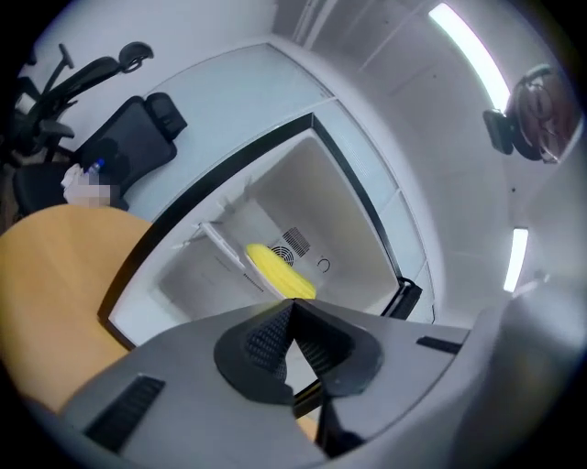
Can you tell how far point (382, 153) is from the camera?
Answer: 1.056 metres
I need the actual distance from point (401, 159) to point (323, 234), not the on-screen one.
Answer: 1.566 metres
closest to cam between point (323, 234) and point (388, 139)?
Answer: point (323, 234)
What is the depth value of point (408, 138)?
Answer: 1.251 metres
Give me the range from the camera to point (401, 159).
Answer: 1.168 metres
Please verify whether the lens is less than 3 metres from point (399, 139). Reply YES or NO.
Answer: YES
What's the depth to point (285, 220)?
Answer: 0.362 metres
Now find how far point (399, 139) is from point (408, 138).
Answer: 0.288 metres
